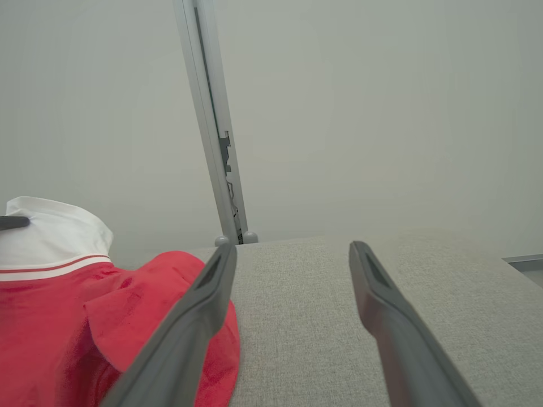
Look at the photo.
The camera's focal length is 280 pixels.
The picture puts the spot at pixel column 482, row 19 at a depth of 21.6 inches.
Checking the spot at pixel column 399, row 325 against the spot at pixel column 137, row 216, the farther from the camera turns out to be the spot at pixel column 137, row 216.
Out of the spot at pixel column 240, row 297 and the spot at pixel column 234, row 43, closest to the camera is the spot at pixel column 240, row 297.
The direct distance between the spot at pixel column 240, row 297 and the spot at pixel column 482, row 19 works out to 28.4 inches.
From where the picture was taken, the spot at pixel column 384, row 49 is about 22.7 inches away.
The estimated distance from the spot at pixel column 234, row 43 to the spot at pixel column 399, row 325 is 24.8 inches.
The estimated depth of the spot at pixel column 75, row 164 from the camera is 25.9 inches.
